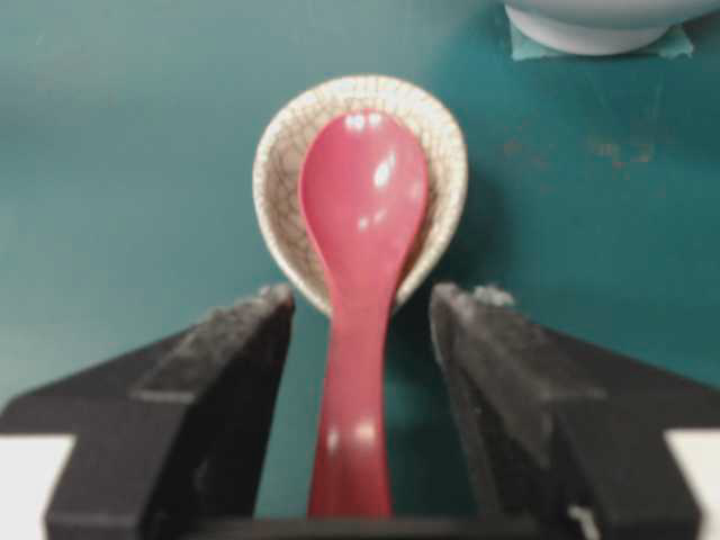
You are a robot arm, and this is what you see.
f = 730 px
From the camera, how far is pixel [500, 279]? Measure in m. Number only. 0.225
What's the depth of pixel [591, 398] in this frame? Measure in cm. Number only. 9.0
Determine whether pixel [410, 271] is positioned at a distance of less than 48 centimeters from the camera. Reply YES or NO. YES.
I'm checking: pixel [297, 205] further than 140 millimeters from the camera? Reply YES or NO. YES.
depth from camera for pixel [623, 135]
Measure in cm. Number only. 25.4
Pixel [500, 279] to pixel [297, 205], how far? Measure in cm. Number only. 6.7
